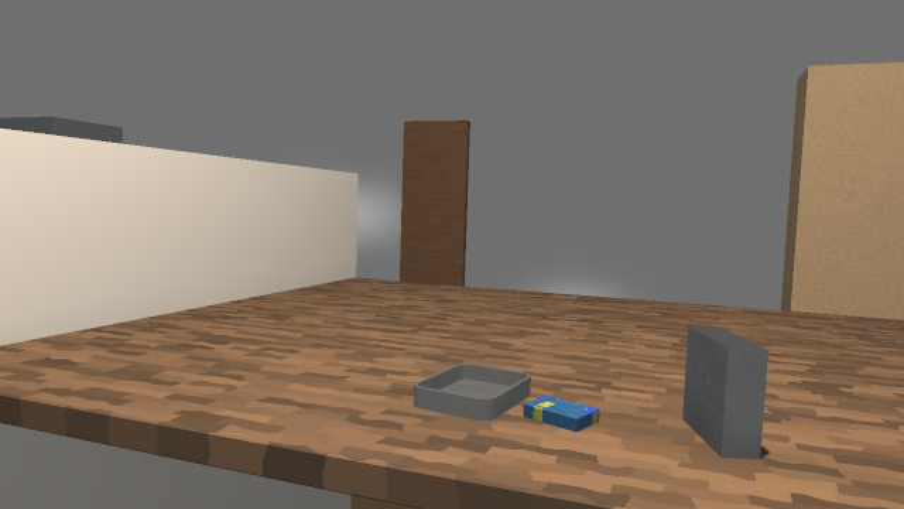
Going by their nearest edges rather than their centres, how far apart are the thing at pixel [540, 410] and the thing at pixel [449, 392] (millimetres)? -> 19
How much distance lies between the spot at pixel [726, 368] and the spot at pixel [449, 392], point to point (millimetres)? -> 240
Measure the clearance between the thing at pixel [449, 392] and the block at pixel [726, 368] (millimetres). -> 149
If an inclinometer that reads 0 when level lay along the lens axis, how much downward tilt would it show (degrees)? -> 4
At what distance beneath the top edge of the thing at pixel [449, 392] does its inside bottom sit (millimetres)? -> 16
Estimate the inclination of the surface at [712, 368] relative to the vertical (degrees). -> 0
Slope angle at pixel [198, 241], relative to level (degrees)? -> 90
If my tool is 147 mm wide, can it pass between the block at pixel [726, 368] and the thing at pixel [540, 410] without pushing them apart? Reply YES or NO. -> NO.
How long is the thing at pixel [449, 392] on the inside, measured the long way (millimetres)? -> 104
